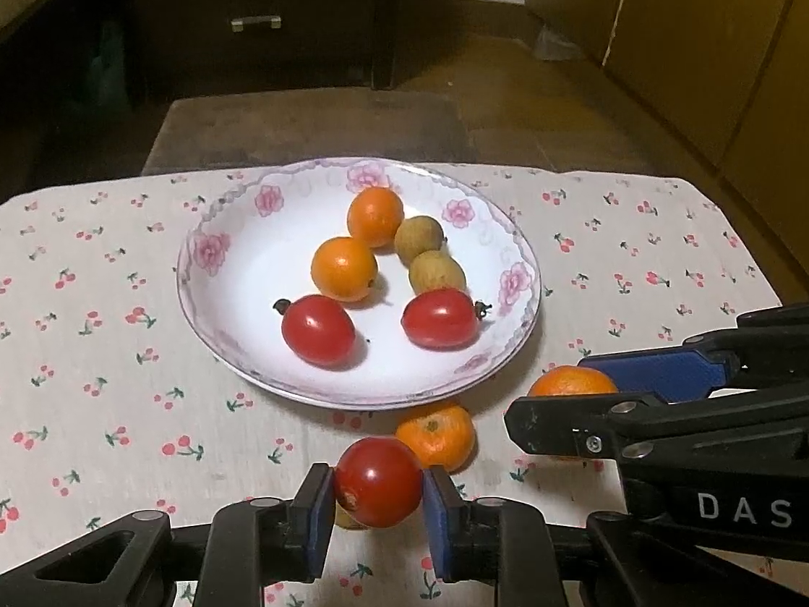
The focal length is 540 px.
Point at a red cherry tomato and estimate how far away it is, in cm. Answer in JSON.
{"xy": [377, 482], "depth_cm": 14.5}
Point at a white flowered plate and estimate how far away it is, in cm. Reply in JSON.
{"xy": [234, 299], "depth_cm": 27.2}
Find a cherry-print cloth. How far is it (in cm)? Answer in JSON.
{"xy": [23, 372], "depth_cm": 24.2}
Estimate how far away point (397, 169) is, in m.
0.325
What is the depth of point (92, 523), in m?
0.201
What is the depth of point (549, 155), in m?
0.933
